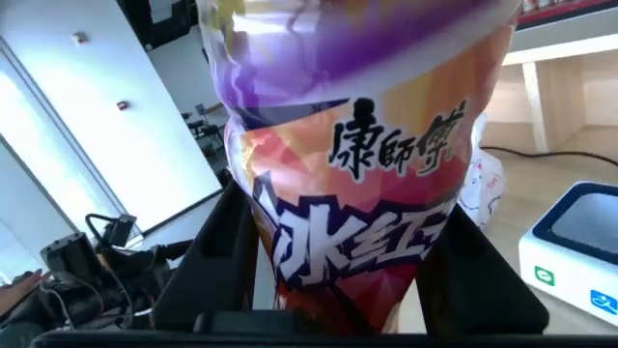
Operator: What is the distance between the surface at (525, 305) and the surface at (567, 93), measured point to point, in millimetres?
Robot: 514 millimetres
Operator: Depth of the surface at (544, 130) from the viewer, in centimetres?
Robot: 44.2 centimetres
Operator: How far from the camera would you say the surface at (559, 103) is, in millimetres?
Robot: 438 millimetres
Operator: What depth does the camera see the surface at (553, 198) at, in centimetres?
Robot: 37.3 centimetres
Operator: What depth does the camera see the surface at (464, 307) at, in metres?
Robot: 0.068 metres
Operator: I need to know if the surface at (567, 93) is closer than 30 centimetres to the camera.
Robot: no
